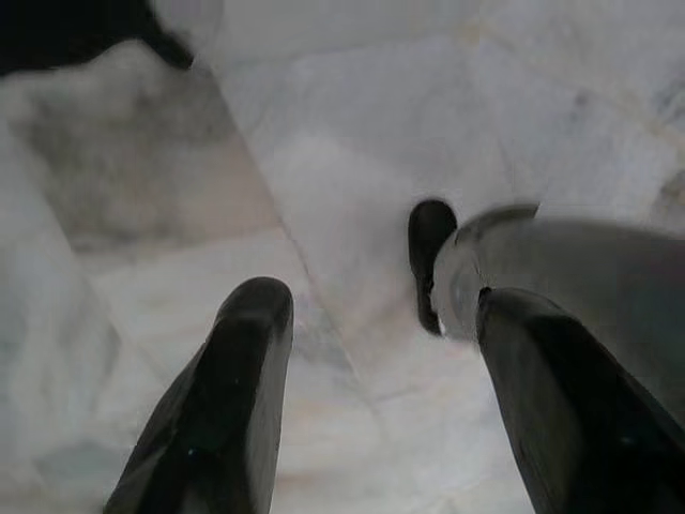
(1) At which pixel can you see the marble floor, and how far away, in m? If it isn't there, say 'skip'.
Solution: (353,127), 0.615 m
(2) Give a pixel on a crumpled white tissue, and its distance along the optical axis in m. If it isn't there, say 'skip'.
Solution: skip
